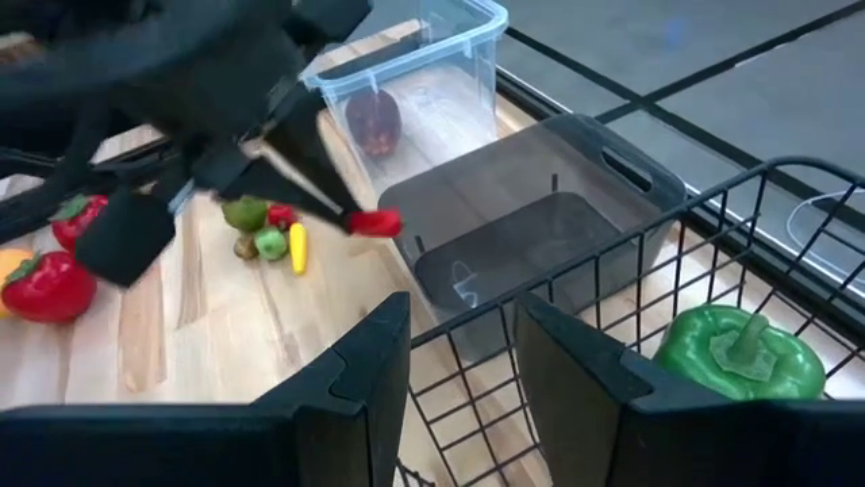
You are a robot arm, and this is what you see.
How far should you strafe to line up with the green pepper (cm)? -> In the left-right direction, the green pepper is displaced from the claw by 14.4 cm to the right.
In the photo, does the dark bin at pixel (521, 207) appear to the left of the hand? -> No.
In the wrist-mounted camera's picture, how far above or below the tool's aim does the green pepper appear (cm)? -> Aligning the fingers with the green pepper, as seen in the wrist camera, takes a vertical move of 7.6 cm down.
